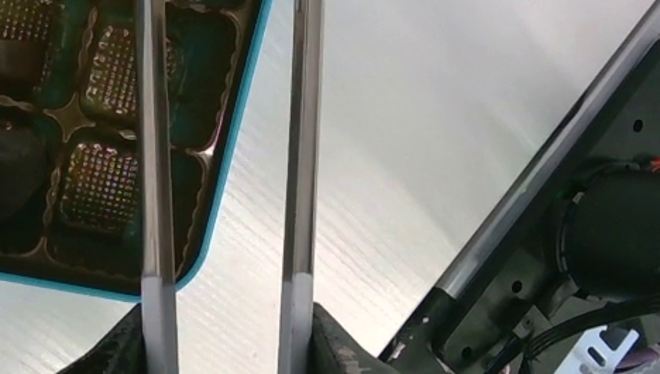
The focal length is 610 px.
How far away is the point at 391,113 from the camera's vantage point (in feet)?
0.899

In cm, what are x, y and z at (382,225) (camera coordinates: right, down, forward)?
(2.3, 1.7, 27.9)

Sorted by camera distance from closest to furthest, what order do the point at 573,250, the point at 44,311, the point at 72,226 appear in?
the point at 72,226 → the point at 44,311 → the point at 573,250

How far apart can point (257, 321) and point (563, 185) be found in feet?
0.529

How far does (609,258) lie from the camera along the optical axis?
0.932 ft

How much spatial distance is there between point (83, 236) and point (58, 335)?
0.063 meters

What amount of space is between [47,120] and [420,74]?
16.3cm

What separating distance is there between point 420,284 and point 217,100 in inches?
5.94

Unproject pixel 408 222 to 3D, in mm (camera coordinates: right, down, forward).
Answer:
(34, 17, 285)

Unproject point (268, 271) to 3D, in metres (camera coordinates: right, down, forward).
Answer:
(-0.026, 0.036, 0.256)

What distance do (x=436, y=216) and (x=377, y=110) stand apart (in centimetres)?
5.9

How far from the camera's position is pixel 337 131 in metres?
0.263

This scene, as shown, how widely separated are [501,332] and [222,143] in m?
0.190

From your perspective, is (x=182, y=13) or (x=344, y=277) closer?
(x=182, y=13)

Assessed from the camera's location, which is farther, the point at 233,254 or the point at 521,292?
the point at 521,292

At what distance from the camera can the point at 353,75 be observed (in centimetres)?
26.3

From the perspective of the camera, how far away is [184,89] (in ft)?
0.601

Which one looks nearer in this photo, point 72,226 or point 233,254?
point 72,226

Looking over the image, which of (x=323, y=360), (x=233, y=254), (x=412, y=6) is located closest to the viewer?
(x=323, y=360)

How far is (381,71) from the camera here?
26.9cm

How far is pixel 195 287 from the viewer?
242 mm

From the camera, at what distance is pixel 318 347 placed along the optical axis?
0.358 feet

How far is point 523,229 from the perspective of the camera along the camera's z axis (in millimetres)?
308
